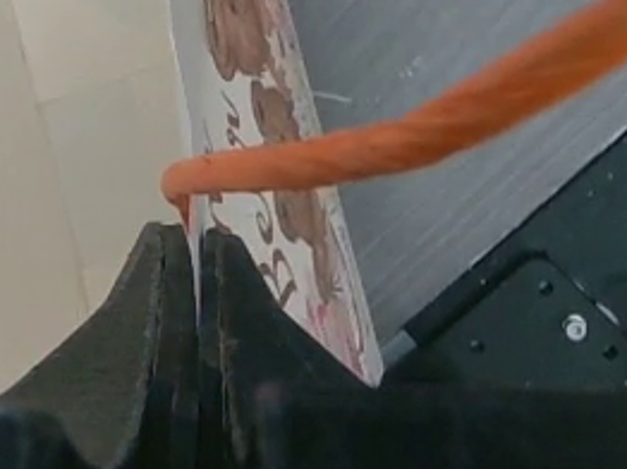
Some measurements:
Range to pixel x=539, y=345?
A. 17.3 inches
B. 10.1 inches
A
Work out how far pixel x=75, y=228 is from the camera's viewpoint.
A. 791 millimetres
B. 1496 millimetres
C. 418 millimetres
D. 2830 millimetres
C
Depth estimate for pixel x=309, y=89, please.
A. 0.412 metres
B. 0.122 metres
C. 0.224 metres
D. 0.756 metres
A
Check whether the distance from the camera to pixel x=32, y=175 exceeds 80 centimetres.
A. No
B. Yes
A
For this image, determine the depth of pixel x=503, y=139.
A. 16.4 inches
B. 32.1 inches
A
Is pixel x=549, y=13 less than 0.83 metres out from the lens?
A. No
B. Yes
B
